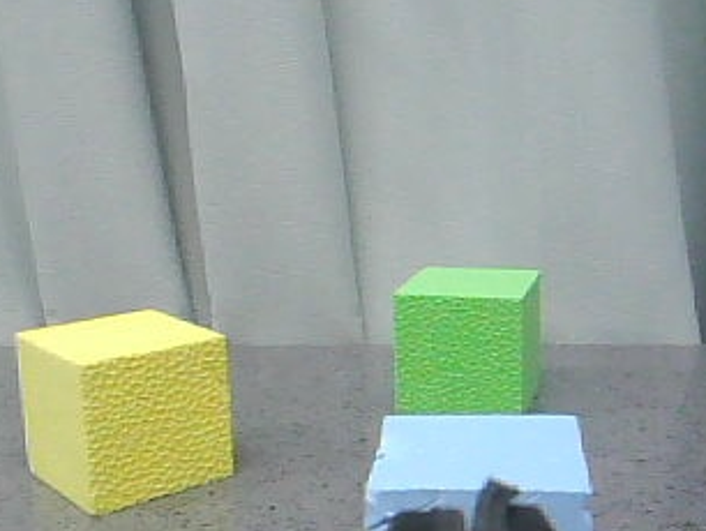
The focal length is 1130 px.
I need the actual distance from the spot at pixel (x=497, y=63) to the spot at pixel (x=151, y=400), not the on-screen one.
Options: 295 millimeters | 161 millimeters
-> 295 millimeters
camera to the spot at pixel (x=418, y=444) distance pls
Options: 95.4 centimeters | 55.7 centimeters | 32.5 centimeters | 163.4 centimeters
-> 32.5 centimeters
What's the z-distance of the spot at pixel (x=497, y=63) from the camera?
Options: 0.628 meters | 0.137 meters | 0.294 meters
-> 0.628 meters
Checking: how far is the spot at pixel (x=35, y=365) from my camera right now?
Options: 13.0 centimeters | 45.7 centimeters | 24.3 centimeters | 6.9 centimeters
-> 45.7 centimeters
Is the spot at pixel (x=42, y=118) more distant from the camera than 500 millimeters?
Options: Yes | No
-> Yes
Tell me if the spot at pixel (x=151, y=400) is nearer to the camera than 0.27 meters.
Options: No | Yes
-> No
